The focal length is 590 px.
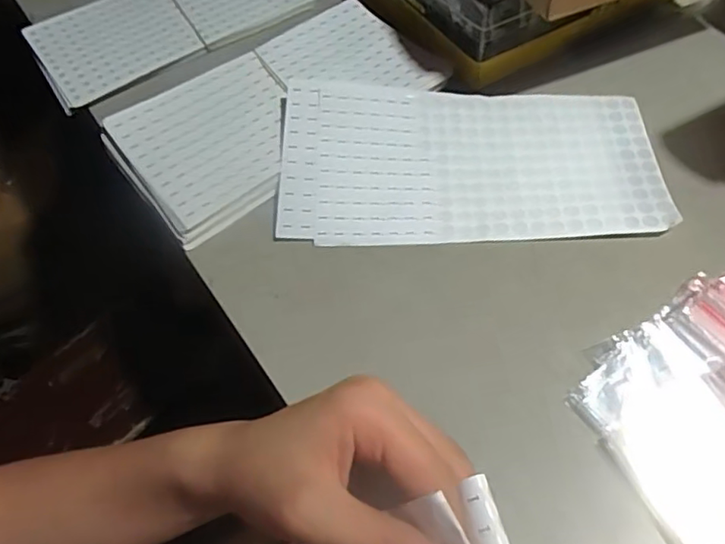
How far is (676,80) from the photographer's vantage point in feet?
1.523

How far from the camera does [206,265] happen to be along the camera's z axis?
39.5 cm

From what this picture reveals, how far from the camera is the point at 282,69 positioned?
0.483 m

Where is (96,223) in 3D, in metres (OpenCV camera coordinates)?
(-0.460, -0.084, 1.028)

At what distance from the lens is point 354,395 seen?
0.258m

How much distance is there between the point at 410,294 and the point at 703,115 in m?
0.267

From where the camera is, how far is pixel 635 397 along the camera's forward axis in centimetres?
31.5

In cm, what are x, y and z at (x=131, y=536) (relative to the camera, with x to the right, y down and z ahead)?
(-12.8, 14.6, 32.9)

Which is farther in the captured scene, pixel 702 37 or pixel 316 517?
pixel 702 37

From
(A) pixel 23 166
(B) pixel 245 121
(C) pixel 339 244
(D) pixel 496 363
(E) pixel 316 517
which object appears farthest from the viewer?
(A) pixel 23 166

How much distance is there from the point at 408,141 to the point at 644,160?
164 millimetres

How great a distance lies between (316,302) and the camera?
14.62 inches

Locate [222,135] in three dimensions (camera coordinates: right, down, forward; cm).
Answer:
(-10.5, -10.3, 44.7)

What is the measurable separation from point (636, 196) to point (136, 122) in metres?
0.367

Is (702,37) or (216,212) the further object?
(702,37)

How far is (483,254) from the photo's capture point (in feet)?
1.246

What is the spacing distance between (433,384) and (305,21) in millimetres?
345

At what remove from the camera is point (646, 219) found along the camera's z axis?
38.0 centimetres

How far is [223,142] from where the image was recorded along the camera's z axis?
44.3 centimetres

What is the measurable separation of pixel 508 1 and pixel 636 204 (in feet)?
0.542

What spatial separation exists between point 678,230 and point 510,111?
14.6cm

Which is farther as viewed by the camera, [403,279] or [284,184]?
[284,184]

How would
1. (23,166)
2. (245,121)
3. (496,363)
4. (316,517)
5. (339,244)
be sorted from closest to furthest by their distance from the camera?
(316,517) < (496,363) < (339,244) < (245,121) < (23,166)
